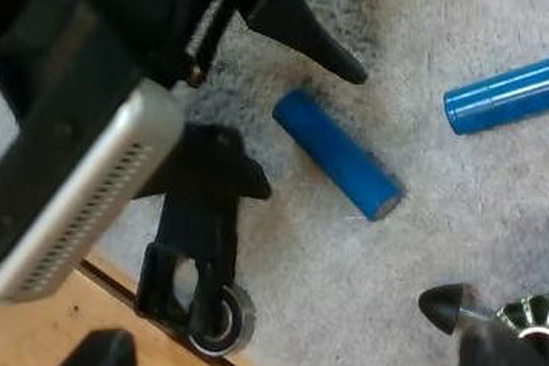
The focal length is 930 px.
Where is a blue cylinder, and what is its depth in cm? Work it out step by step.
Location: (349, 166)
Edge pixels: (284, 97), (391, 209)
Size in pixels = √((391 - 284)² + (209 - 97)²) = 155 px
Actual size ≈ 6.6 cm
Depth = focal length · actual size / size in pixels = 930 · 6.6 / 155 = 39.6 cm
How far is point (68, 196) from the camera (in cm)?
23.1
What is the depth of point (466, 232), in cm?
36.5
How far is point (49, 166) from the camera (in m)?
0.23
